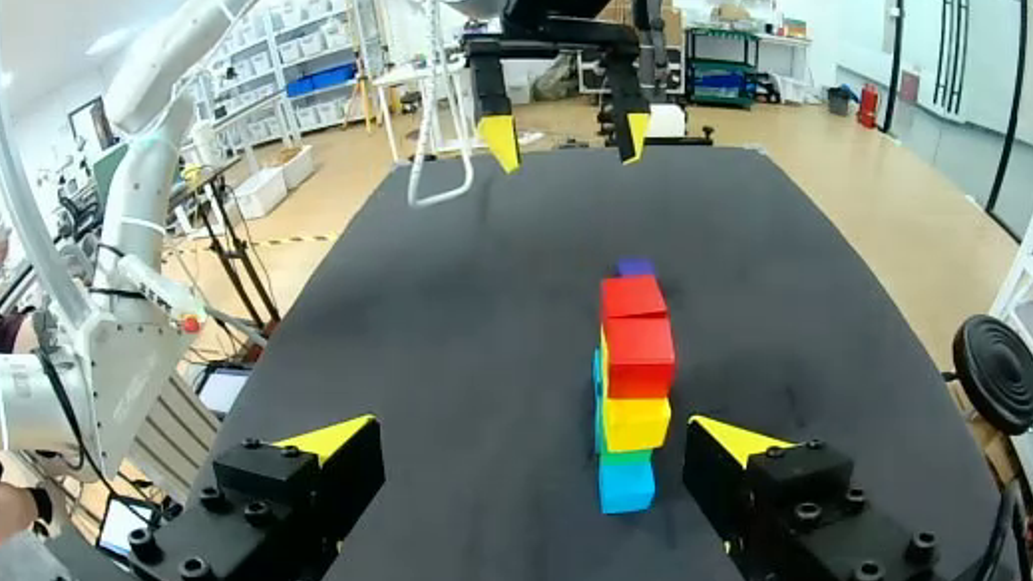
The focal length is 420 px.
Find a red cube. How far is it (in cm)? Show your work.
Location: (639, 355)
Endpoints: (638, 317), (638, 398)
Size in the image = 398 - 317 = 81 px
Actual size ~ 4.0 cm
Distance from the camera = focal length * actual size / size in the image = 420 * 4.0 / 81 = 20.7 cm
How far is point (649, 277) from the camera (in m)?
0.235
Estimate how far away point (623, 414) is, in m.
0.198
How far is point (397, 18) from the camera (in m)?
3.581
